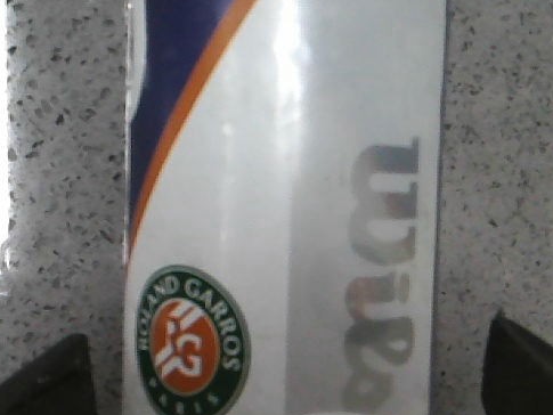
Query: Estimate the distance from the camera to the spot at pixel x=141, y=49.
A: 16.6 centimetres
B: 8.8 centimetres
Result: B: 8.8 centimetres
Query: What is the distance between the camera and the spot at pixel x=389, y=180?
A: 8.7 centimetres
B: 4.1 centimetres
C: 6.0 centimetres
Result: A: 8.7 centimetres
Query: How much distance separates the camera from the spot at pixel x=513, y=185?
A: 85.0 centimetres
B: 41.1 centimetres
C: 19.9 centimetres
D: 175.8 centimetres
Result: C: 19.9 centimetres
Query: The spot at pixel x=65, y=184 and the spot at pixel x=136, y=400: which of them is farther from the lens?
A: the spot at pixel x=136, y=400
B: the spot at pixel x=65, y=184
Result: B: the spot at pixel x=65, y=184
Query: From this vantage point, how far off is the spot at pixel x=379, y=159?
A: 13.5 centimetres
B: 8.6 centimetres
C: 21.2 centimetres
D: 5.4 centimetres
Result: B: 8.6 centimetres
Query: How distant is the spot at pixel x=65, y=184 from the spot at pixel x=136, y=400?
A: 4.0 centimetres
B: 8.3 centimetres
C: 17.3 centimetres
D: 36.0 centimetres
Result: B: 8.3 centimetres
